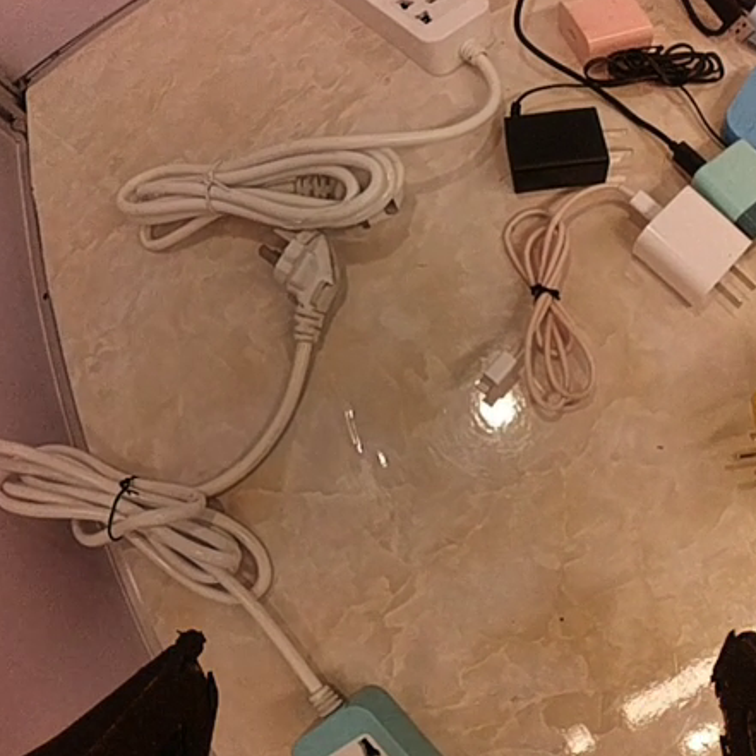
Rotate this picture by 180°. Which side is the white power strip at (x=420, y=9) on relative to the pink adapter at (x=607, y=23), left or right? Format: JSON Answer: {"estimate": "right"}
Imagine a barrier running down the right edge of the frame. Which would be nearer to it sideways, the pink adapter or the white power strip? Format: JSON Answer: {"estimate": "the pink adapter"}
